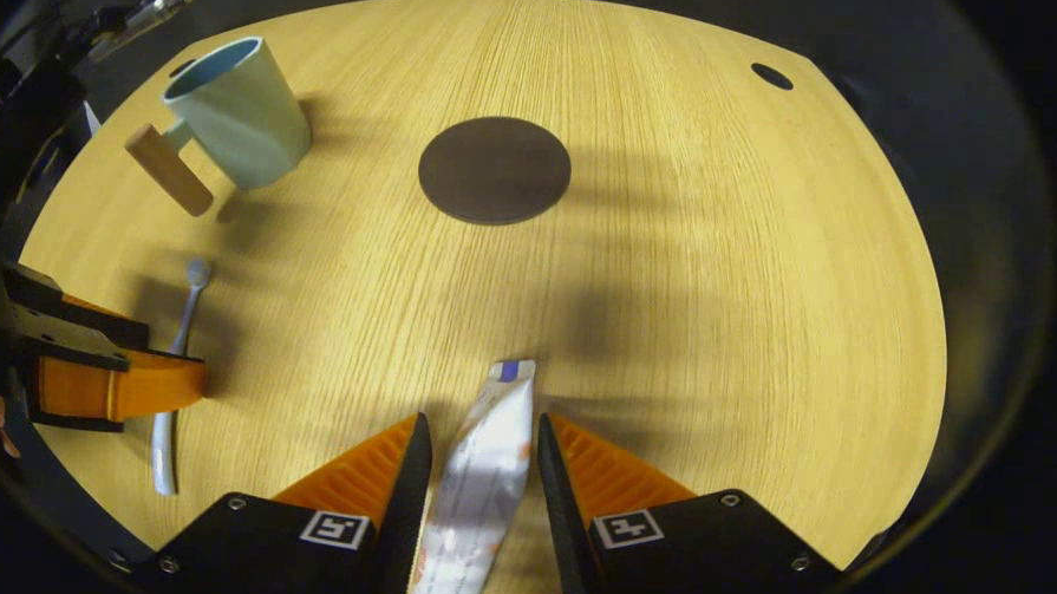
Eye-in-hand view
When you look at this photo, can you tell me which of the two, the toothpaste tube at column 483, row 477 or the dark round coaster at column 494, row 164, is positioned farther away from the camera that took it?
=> dark round coaster
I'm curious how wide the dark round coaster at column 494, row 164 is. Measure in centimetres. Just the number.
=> 8.7
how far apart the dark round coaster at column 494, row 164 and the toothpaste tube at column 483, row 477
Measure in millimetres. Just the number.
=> 179
